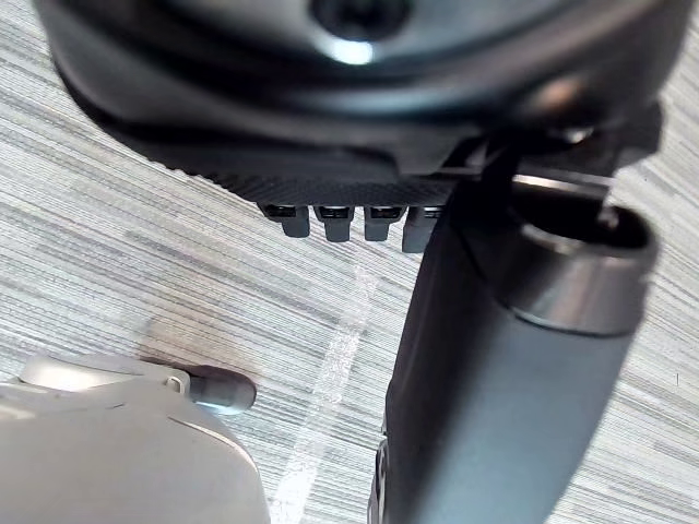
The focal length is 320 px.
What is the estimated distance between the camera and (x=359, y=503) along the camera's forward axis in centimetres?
55.2

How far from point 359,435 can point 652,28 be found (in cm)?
60.8

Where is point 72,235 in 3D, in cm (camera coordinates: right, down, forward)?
(-42.0, -6.4, 47.1)

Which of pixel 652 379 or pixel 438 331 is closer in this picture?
pixel 438 331

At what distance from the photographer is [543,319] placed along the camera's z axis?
0.039 meters

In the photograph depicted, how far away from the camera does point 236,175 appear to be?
0.185 ft

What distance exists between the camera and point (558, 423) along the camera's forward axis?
42 mm

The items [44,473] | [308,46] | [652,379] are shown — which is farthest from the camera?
[652,379]

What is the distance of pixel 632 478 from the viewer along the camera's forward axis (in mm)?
728

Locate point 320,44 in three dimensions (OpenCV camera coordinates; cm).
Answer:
(-0.5, -2.7, 3.7)

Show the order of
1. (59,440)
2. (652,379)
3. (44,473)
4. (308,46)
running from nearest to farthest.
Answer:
1. (308,46)
2. (44,473)
3. (59,440)
4. (652,379)

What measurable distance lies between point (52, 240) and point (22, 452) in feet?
1.411

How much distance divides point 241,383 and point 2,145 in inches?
19.29

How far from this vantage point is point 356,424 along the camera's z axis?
0.562 m

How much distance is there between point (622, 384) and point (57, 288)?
1.100 meters

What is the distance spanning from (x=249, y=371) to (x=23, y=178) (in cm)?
43.0

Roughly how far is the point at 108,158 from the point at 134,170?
0.039 metres

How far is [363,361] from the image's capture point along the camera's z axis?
1.884 feet

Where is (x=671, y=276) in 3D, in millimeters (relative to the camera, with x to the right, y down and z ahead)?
(811, -6, 837)

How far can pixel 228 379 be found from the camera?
1.649ft

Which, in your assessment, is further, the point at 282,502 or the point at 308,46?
the point at 282,502

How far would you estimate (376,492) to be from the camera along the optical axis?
0.247 feet

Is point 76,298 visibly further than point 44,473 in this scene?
Yes
